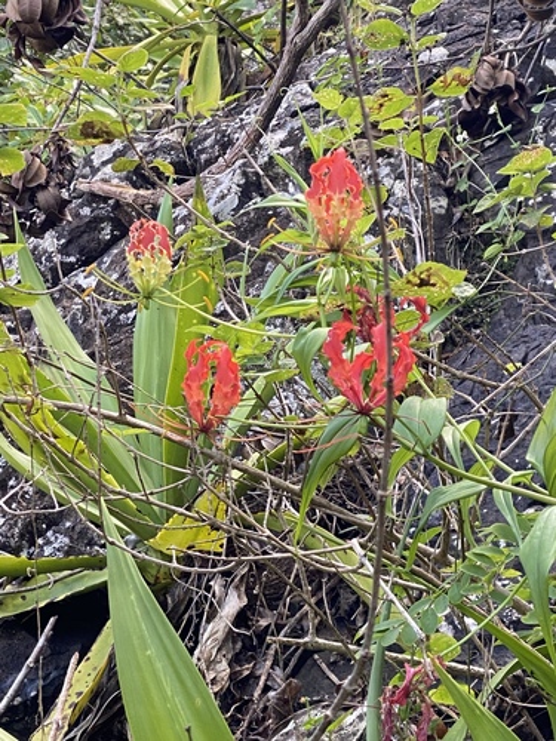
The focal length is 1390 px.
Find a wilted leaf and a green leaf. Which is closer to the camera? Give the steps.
Wilted leaf: at (429, 283), depth ≈ 96.4 cm
Green leaf: at (329, 455), depth ≈ 87.3 cm
Comparison: 87.3 < 96.4
Answer: green leaf
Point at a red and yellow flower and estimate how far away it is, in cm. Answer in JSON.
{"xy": [371, 354], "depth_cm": 85.1}
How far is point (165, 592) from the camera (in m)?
1.416
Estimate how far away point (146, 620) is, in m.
0.989
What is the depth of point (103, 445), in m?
1.405
